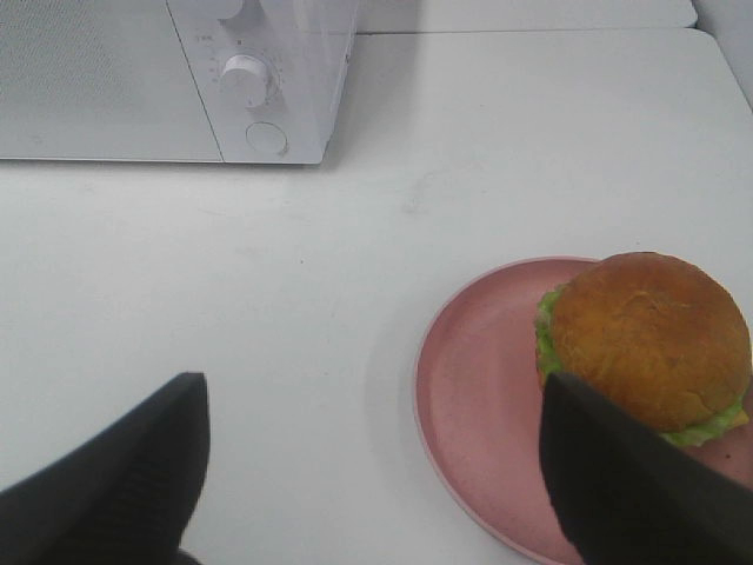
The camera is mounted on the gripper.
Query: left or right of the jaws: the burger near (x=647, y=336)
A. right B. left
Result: A.
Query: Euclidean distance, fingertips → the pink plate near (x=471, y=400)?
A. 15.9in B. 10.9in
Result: B.
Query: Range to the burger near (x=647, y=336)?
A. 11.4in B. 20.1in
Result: A.
